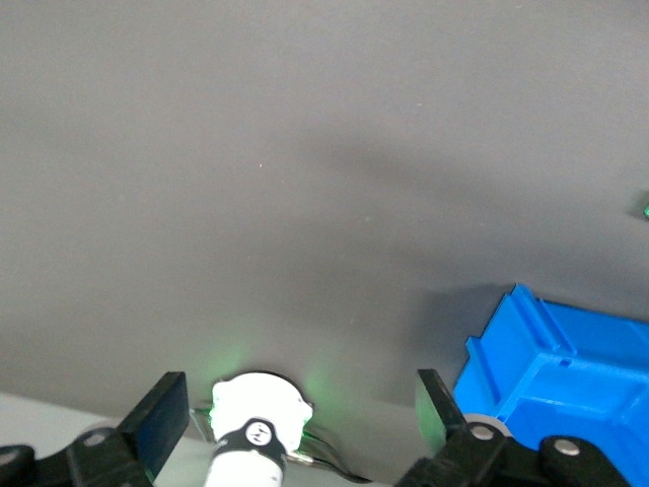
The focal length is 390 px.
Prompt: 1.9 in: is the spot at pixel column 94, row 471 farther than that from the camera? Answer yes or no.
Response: yes

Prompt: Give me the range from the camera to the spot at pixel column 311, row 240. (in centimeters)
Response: 57.1 cm

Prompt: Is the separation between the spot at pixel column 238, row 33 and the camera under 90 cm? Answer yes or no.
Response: yes

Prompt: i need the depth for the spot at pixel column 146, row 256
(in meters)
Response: 0.605 m

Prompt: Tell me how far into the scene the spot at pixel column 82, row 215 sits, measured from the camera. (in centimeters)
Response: 57.5 cm

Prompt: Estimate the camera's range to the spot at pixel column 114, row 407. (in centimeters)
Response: 80.3 cm

